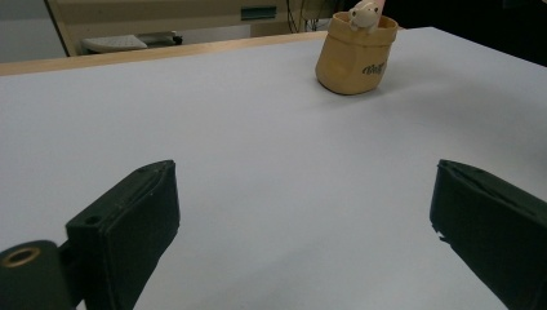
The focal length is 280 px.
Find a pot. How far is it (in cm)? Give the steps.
Pixel: (356, 54)
Edge pixels: (324, 43), (386, 62)
Size in pixels = sqrt((386 - 324)**2 + (62 - 43)**2) = 65 px
True size ~ 7.5 cm
Distance from the camera = focal length * true size / size in pixels = 280 * 7.5 / 65 = 32.3 cm
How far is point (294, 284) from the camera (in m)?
0.154
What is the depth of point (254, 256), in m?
0.166
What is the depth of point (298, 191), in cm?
20.9
